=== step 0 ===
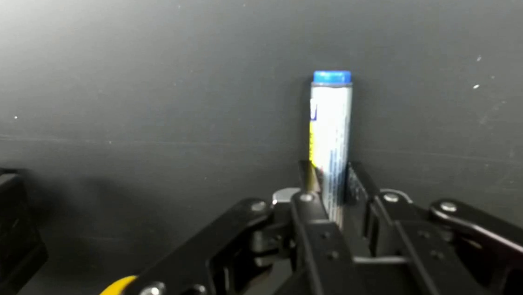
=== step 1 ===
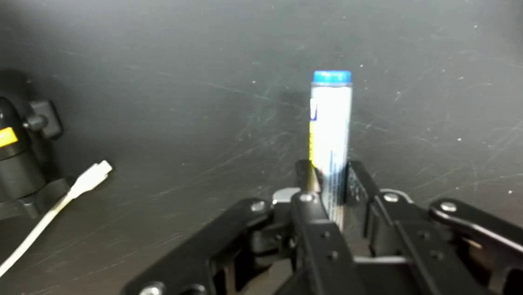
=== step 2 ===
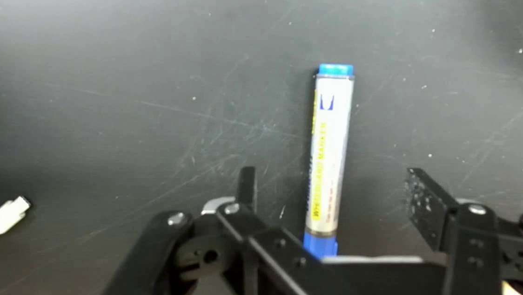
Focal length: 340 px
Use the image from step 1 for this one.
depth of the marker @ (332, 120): 155 mm
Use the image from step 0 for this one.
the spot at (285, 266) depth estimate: 199 mm
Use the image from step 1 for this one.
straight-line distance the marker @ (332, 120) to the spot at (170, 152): 121 mm
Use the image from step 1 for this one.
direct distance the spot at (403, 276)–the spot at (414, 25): 155 mm
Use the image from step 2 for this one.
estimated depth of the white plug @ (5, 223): 197 mm
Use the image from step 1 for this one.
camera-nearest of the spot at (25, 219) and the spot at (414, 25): The spot at (414, 25)
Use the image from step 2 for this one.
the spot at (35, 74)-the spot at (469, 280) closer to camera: The spot at (469, 280)
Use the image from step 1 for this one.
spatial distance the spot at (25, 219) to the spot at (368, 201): 248 mm
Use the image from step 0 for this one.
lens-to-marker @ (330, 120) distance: 157 mm
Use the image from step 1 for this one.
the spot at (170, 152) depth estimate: 230 mm
